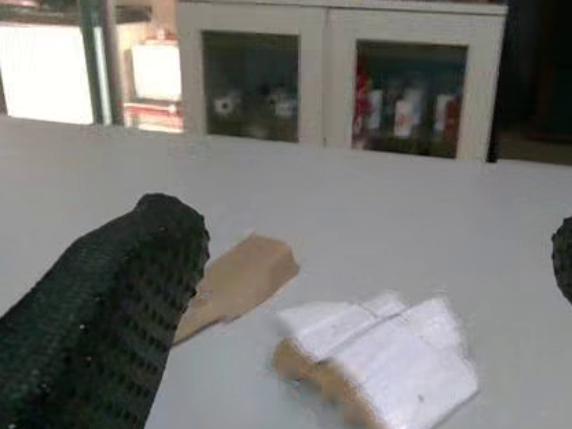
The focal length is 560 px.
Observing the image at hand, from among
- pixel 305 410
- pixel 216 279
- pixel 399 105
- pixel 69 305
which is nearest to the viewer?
pixel 69 305

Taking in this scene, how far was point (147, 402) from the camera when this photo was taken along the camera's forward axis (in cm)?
8.6

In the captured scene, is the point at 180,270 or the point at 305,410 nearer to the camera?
the point at 180,270

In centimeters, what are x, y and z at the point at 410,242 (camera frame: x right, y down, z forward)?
(10.3, 2.3, 45.5)

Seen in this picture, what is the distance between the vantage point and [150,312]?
8.4 centimetres

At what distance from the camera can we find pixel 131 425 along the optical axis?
8.0 centimetres

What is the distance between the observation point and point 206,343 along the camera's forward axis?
33.8 cm

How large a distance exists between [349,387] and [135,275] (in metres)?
0.228

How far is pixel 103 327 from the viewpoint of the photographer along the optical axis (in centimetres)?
7.0

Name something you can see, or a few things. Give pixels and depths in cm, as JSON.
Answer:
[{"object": "brown underside", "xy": [333, 385], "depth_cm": 28.9}]

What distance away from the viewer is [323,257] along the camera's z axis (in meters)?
0.437

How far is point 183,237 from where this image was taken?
9.7 centimetres

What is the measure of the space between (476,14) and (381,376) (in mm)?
887

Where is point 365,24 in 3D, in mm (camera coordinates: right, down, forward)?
(154, -375, 1066)

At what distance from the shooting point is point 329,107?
1.154 m

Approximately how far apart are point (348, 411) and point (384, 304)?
91 mm

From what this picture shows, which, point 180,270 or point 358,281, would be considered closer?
point 180,270

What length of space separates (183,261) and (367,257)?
1.143 ft
